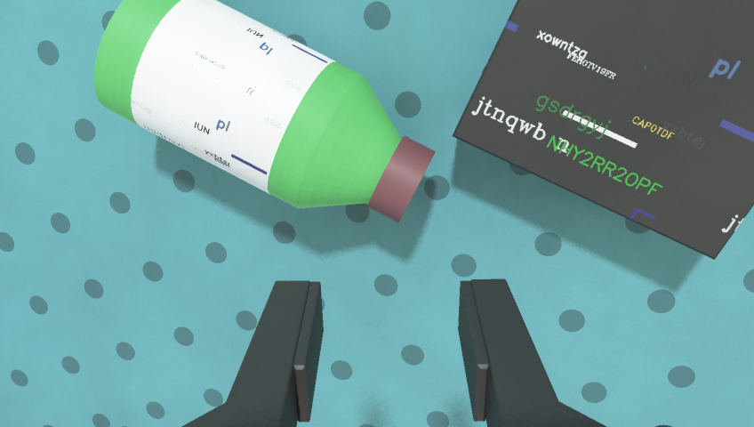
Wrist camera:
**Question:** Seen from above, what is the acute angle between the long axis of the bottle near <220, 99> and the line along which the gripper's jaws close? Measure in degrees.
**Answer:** 26

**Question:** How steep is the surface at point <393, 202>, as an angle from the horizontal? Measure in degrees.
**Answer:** 17

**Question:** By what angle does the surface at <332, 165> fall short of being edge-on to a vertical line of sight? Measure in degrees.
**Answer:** 58

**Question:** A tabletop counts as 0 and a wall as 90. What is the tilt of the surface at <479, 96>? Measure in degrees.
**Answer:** 1

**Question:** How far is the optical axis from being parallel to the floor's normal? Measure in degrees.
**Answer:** 22

